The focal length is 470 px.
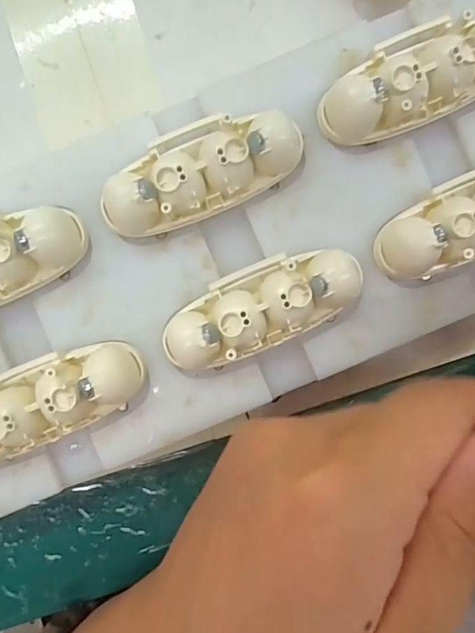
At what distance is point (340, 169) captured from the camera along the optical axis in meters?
0.149

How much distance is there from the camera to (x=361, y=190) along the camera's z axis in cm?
14.9

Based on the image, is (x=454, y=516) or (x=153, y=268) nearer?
(x=454, y=516)

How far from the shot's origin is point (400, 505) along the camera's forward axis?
0.319 feet

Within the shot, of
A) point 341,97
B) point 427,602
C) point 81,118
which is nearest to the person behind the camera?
point 427,602

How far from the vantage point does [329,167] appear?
0.149 meters

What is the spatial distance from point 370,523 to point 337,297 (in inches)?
2.53

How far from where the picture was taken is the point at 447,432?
0.351 ft

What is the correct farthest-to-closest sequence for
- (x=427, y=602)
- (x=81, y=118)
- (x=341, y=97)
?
(x=81, y=118), (x=341, y=97), (x=427, y=602)

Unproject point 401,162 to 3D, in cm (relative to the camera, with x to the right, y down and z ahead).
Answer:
(5.3, -4.9, 15.1)

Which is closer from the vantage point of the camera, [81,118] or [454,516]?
[454,516]

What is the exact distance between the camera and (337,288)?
13.8 cm

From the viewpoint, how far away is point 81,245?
0.147 m

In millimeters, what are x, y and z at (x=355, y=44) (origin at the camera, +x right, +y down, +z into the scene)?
(37, -86, 149)

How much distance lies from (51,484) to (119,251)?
0.079 metres

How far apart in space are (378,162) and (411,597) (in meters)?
0.120

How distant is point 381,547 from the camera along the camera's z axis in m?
0.095

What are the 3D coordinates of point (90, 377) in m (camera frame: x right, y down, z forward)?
(-0.043, 0.018, 0.137)

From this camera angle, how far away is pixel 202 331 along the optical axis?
0.138 metres

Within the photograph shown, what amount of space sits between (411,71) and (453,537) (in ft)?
0.407

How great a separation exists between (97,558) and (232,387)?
0.085 metres

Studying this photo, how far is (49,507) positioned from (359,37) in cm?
19.2

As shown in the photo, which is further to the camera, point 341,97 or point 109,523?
point 109,523
